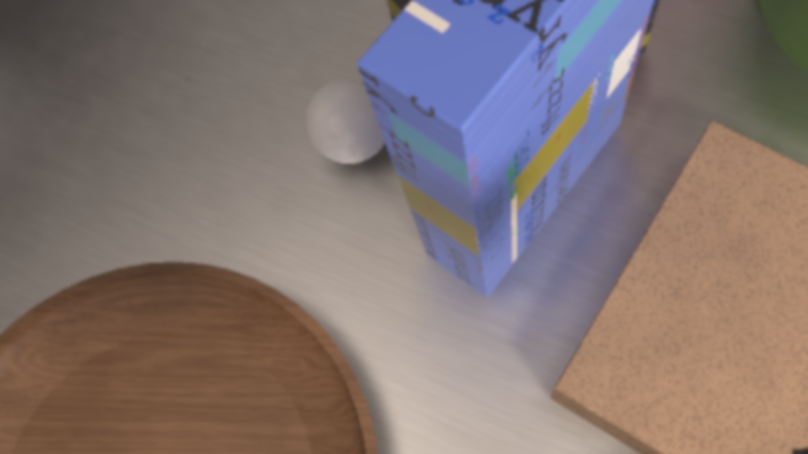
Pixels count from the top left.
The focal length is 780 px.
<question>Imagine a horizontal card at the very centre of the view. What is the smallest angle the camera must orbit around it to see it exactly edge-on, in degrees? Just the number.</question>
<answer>69</answer>
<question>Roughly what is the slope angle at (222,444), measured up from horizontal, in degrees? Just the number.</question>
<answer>0</answer>
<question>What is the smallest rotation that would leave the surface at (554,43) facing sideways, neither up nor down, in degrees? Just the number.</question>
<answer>0</answer>
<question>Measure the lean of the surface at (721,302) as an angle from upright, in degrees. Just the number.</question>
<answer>90</answer>
